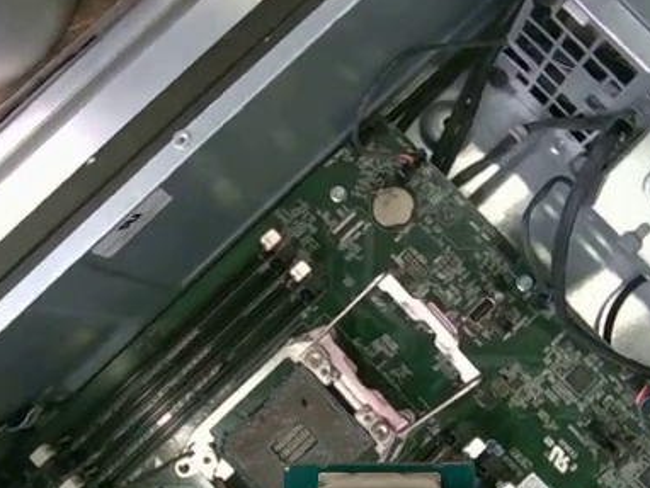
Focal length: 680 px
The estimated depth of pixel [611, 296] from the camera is 34cm.
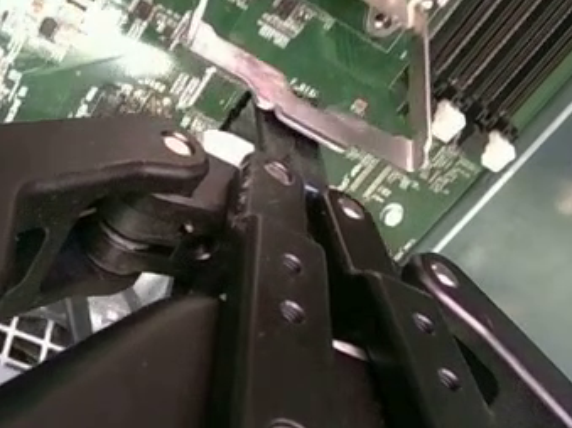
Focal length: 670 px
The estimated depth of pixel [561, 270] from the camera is 19cm.
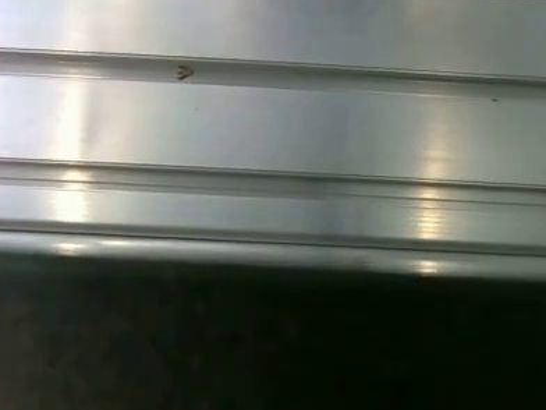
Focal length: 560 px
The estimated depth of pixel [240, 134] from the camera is 20cm.
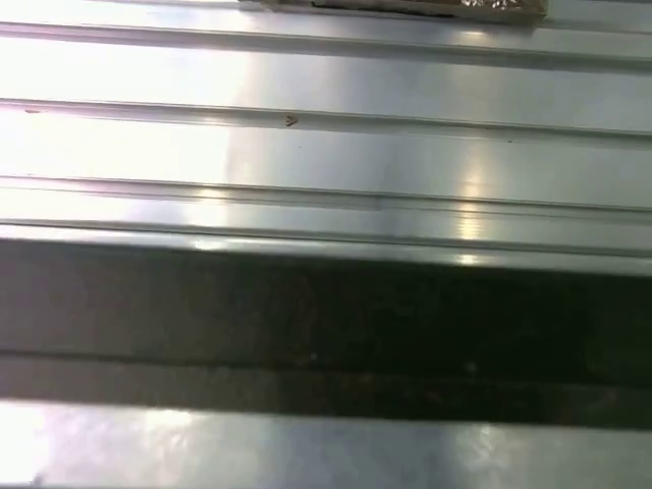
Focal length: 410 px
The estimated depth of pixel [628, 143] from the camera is 21cm.
